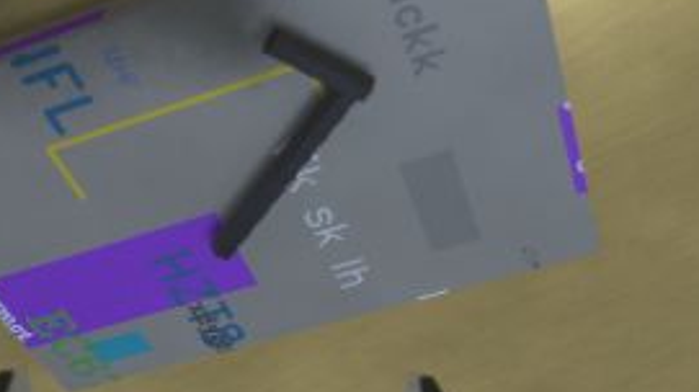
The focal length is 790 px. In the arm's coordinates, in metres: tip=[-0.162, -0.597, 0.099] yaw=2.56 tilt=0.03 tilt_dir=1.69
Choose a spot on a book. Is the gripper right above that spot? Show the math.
Book: at (192, 114)
Spot straight below the gripper: (233, 105)
Offset right in the picture ≈ -0.010 m
Offset up in the picture ≈ -0.003 m
Picture right, in the arm's axes = (cos(yaw), sin(yaw)) = (cos(2.56), sin(2.56)) = (-0.836, 0.549)
Picture up, in the arm's axes = (-sin(yaw), cos(yaw)) = (-0.549, -0.836)
Move = offset right × picture right + offset up × picture up = -0.010 × (-0.836, 0.549) + (-0.003) × (-0.549, -0.836) = (0.010, -0.003) m
Target = tip + move = (-0.162, -0.597) + (0.010, -0.003) = (-0.152, -0.600) m
Distance to move = √(0.010² + (-0.003)²) = 0.010 m
Lined up (within 0.02 m)? 0.010 < 0.02, so yes
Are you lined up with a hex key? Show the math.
Hex key: at (303, 140)
Spot straight below the gripper: (233, 105)
Offset right in the picture ≈ 0.017 m
Offset up in the picture ≈ -0.006 m
Picture right, in the arm's axes = (cos(yaw), sin(yaw)) = (cos(2.56), sin(2.56)) = (-0.836, 0.549)
Picture up, in the arm's axes = (-sin(yaw), cos(yaw)) = (-0.549, -0.836)
Move = offset right × picture right + offset up × picture up = 0.017 × (-0.836, 0.549) + (-0.006) × (-0.549, -0.836) = (-0.011, 0.014) m
Target = tip + move = (-0.162, -0.597) + (-0.011, 0.014) = (-0.173, -0.583) m
Distance to move = √((-0.011)² + 0.014²) = 0.018 m
Lined up (within 0.02 m)? 0.018 < 0.02, so yes
